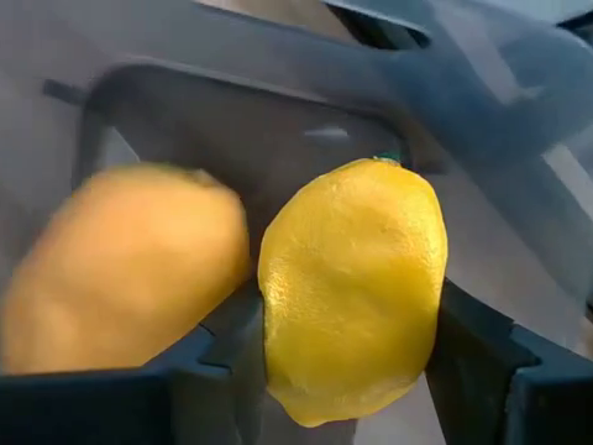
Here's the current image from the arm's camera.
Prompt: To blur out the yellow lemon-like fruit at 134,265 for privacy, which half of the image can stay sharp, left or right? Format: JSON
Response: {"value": "right"}

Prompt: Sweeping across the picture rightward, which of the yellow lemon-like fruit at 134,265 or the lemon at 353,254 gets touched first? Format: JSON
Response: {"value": "the yellow lemon-like fruit"}

